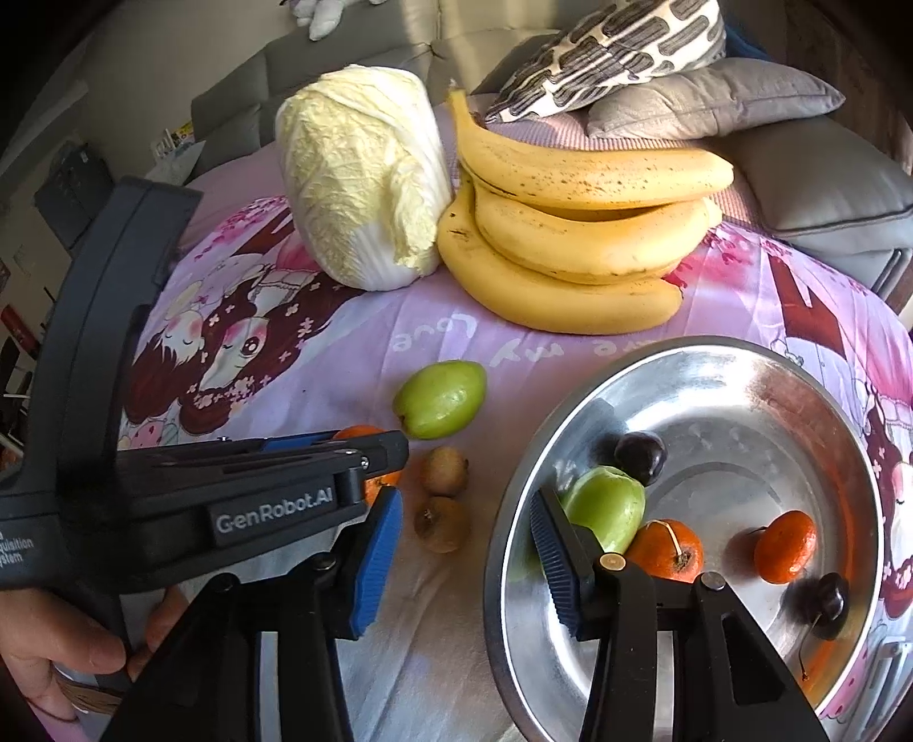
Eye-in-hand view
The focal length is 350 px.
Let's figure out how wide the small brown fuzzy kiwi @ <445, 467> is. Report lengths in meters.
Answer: 0.022 m.
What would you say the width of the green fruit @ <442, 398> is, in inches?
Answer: 1.9 in.
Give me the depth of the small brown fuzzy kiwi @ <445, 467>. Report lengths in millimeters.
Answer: 161 mm.
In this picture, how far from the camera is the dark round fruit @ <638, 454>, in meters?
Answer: 0.147 m.
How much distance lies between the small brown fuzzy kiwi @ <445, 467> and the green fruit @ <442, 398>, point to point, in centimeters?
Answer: 3.3 cm.
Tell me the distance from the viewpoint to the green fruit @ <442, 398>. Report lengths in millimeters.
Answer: 167 mm.
